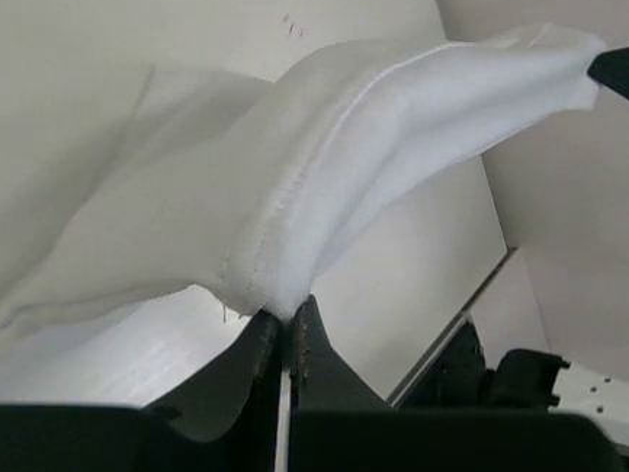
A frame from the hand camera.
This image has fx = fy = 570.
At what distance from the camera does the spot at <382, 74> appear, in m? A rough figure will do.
0.20 m
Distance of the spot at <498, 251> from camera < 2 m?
Yep
